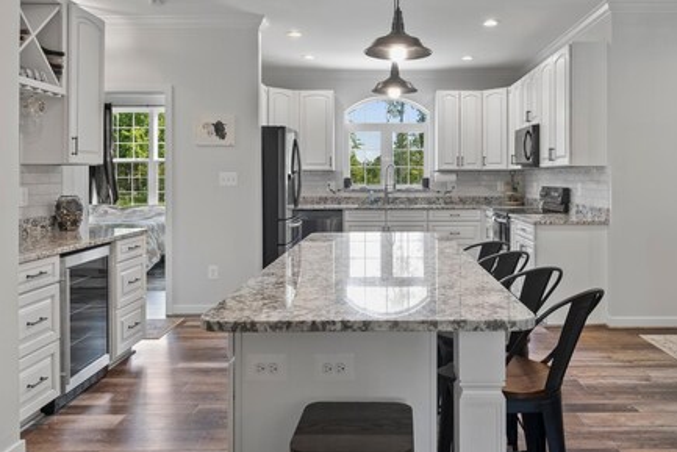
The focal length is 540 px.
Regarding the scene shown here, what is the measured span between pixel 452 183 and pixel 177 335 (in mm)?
4005

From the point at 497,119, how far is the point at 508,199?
1.02 metres

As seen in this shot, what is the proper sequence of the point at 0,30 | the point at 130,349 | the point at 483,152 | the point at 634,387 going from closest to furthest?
1. the point at 0,30
2. the point at 634,387
3. the point at 130,349
4. the point at 483,152

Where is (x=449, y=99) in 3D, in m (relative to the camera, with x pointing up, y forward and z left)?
(1.58, 6.54, -1.38)

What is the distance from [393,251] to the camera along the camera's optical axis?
9.15 feet

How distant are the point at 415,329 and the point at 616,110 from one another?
3696 millimetres

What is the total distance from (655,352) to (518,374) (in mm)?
2451

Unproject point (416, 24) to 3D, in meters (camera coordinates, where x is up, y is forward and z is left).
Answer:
(1.85, 4.80, -0.72)

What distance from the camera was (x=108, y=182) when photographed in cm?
765

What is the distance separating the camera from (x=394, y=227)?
6357mm

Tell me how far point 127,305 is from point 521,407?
9.65 feet

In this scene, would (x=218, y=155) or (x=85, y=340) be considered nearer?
(x=85, y=340)

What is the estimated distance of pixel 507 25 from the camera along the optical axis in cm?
480

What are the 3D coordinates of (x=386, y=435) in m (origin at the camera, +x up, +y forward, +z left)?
(-0.49, 1.32, -0.12)

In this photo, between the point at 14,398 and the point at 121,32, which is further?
the point at 121,32

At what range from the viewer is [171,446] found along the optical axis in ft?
8.75

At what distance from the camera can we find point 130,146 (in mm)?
7851

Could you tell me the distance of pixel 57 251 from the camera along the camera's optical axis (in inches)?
118

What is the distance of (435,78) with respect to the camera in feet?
22.6

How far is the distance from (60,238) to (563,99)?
3966 mm

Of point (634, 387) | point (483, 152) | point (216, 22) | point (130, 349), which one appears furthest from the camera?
point (483, 152)

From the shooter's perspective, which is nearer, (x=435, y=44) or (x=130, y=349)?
(x=130, y=349)

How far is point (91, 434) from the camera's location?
285cm
